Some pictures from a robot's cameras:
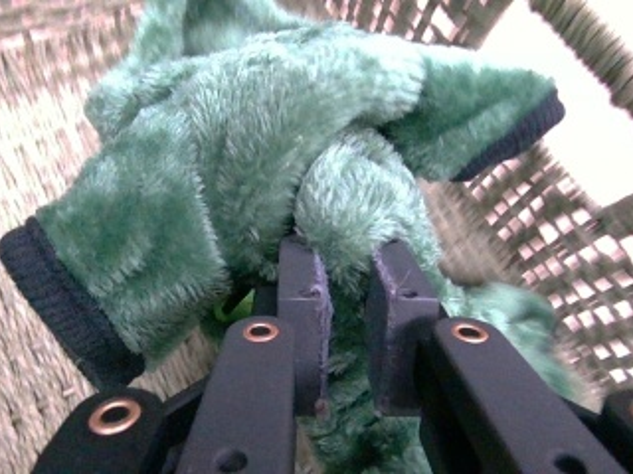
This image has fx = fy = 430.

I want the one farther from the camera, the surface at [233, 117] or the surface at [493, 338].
the surface at [233, 117]
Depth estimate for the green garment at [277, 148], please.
9.6 cm
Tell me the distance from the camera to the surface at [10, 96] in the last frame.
22.5 cm
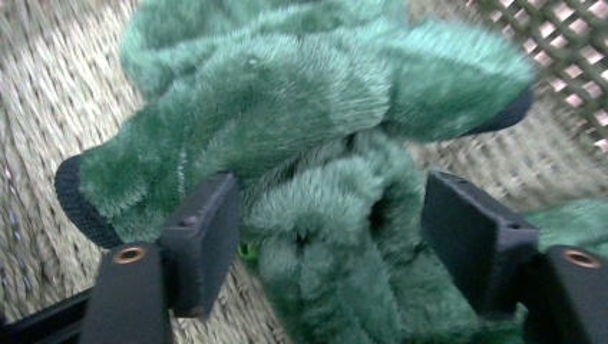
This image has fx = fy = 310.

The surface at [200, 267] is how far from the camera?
6.6 cm
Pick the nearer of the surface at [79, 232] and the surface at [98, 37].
the surface at [79, 232]
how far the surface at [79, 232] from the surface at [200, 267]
13.1 cm
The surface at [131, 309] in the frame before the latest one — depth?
9.6 cm
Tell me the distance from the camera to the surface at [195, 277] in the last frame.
6.6 cm
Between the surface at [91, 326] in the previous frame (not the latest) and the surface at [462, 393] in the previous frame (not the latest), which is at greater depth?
the surface at [91, 326] in the previous frame (not the latest)
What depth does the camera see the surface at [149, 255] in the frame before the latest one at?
9.6 cm
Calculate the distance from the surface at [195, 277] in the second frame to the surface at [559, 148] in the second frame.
17.4 cm
